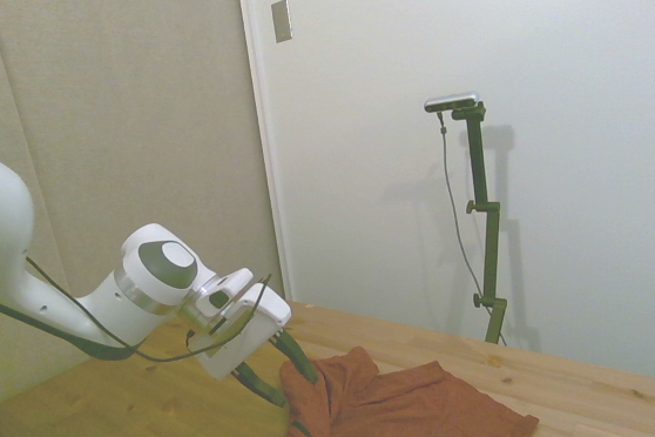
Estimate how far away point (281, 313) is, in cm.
66.5
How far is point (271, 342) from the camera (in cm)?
69.4
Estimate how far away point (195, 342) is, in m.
0.75
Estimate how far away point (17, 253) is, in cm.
46.7
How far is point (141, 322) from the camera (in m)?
0.61
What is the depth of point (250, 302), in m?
0.66
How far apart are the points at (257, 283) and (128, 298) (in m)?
0.18
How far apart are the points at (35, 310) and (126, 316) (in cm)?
10.4
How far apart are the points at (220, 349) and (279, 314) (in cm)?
13.8
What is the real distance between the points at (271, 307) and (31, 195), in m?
0.33
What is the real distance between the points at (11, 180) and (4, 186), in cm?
1.4
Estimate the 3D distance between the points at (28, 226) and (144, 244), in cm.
16.3
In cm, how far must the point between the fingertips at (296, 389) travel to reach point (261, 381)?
6.1
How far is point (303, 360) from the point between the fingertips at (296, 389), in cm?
6.1
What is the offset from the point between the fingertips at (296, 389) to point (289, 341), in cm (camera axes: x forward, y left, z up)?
-2.9, 1.0, 8.3
